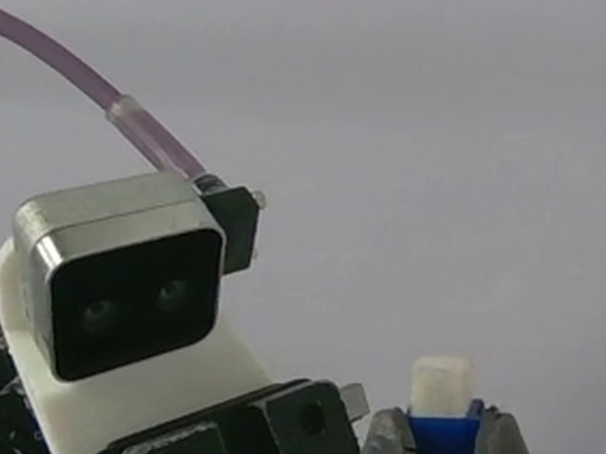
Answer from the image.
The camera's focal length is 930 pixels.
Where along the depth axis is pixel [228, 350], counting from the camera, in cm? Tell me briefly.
Pixel [228, 350] is at a depth of 23.6 centimetres.
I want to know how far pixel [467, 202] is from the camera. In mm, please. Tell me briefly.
From where the picture was taken, pixel [467, 202] is about 714 millimetres away.
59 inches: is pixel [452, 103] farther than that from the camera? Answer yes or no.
no
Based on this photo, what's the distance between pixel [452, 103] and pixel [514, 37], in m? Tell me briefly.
The straight-line distance between pixel [452, 103] and pixel [514, 37] is 0.067 metres.
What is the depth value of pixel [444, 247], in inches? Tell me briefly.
From where the picture was taken, pixel [444, 247] is about 28.4 inches away.
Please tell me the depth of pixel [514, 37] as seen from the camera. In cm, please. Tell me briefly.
Measured from the camera, pixel [514, 37] is 68.7 centimetres away.
